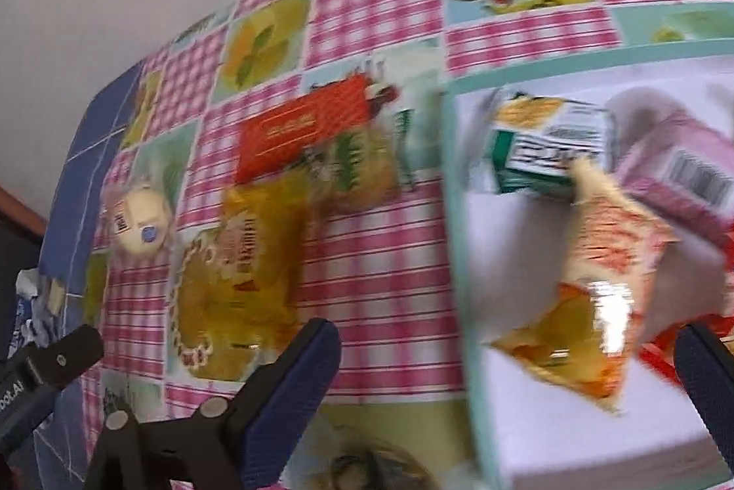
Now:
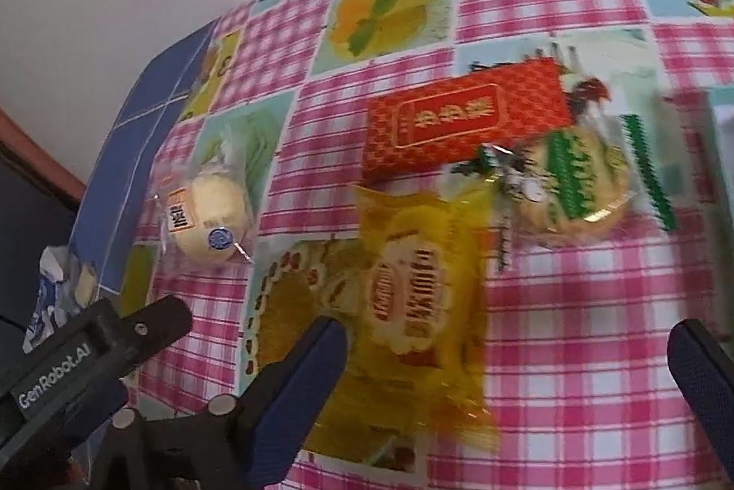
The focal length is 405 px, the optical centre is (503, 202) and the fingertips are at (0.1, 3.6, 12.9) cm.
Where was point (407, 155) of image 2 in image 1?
[261, 160]
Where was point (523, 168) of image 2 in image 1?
[322, 160]
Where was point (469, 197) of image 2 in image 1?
[288, 184]
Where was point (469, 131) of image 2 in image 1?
[299, 138]
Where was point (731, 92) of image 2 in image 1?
[478, 79]
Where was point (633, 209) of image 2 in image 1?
[398, 181]
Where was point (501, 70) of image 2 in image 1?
[327, 88]
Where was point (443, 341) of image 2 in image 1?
[260, 277]
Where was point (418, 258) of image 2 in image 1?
[246, 224]
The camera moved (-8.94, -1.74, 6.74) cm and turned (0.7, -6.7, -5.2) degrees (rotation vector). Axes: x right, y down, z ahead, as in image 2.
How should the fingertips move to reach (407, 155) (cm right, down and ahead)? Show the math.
Same point in image 1: (261, 160)
Lens distortion: too large to triangulate
Depth: about 20.2 cm
Right of the camera = (x - centre x) * depth / focal length = (407 - 503) * 20.2 / 405 = -4.8 cm
Down from the camera = (y - centre y) * depth / focal length = (155 - 202) * 20.2 / 405 = -2.3 cm
From the fingertips = (right, down, depth) - fingertips = (-4.8, -2.3, 20.2) - (0.1, 3.6, 12.9) = (-4.9, -5.9, 7.3) cm
Is that point where the fingertips would close? no
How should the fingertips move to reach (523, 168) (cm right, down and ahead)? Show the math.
Same point in image 1: (322, 160)
Lens distortion: too large to triangulate
Depth: about 17.3 cm
Right of the camera = (x - centre x) * depth / focal length = (523 - 503) * 17.3 / 405 = 0.9 cm
Down from the camera = (y - centre y) * depth / focal length = (168 - 202) * 17.3 / 405 = -1.5 cm
From the fingertips = (right, down, depth) - fingertips = (0.9, -1.5, 17.3) - (0.1, 3.6, 12.9) = (0.8, -5.1, 4.4) cm
Is that point where the fingertips would close? no
